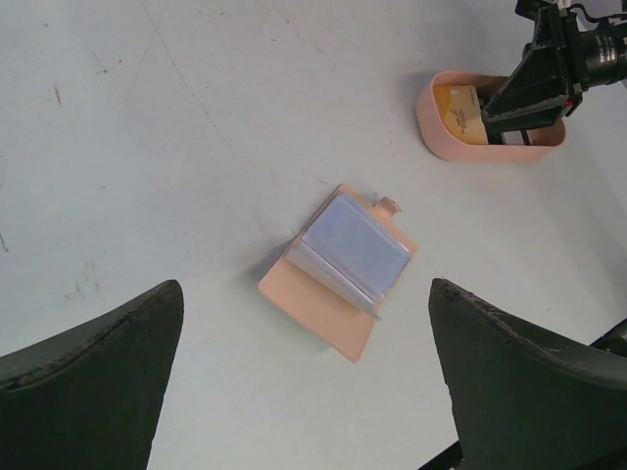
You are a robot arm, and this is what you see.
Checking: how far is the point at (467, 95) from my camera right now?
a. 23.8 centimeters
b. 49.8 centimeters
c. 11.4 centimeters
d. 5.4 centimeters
b
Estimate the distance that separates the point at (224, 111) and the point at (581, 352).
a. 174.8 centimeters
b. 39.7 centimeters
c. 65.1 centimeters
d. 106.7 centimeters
b
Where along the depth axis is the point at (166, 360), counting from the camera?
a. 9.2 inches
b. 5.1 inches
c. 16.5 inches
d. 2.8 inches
b
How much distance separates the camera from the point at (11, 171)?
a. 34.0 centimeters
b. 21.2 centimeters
a
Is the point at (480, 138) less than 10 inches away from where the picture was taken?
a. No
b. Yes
a
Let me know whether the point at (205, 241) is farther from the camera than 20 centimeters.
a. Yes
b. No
a
